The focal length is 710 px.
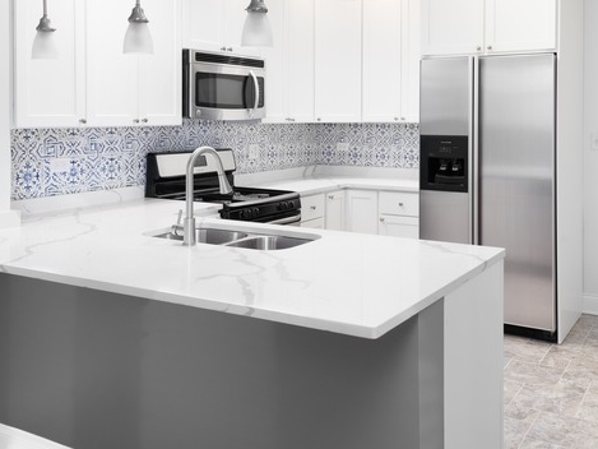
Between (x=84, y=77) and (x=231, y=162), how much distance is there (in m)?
1.44

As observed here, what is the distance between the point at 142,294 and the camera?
205cm

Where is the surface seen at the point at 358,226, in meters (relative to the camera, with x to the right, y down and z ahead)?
(0.44, 0.01, 5.21)

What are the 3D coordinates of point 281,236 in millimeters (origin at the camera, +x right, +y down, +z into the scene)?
(-71, 50, 2977)

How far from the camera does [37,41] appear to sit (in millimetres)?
3133

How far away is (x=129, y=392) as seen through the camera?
2578mm

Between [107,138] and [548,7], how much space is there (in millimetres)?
2703

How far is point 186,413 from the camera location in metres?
2.44

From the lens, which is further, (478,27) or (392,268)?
(478,27)

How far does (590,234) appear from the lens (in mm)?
4865

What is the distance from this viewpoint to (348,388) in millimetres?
2085

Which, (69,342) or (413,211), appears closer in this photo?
(69,342)

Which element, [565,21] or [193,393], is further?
[565,21]

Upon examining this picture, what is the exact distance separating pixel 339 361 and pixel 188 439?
2.24 feet

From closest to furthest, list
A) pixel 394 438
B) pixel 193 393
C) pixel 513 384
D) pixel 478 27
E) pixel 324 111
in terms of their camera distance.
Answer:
pixel 394 438
pixel 193 393
pixel 513 384
pixel 478 27
pixel 324 111

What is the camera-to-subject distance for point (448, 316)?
2.12 meters

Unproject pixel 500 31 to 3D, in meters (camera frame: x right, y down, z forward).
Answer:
(1.26, -1.21, 4.36)

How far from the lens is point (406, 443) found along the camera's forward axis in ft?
6.52

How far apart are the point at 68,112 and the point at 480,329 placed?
7.34ft

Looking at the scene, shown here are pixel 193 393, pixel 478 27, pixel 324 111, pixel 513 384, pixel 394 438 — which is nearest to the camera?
pixel 394 438

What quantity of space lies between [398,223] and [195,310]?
283cm

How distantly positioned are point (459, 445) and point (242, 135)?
11.0 feet

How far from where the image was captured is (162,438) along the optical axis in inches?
98.9
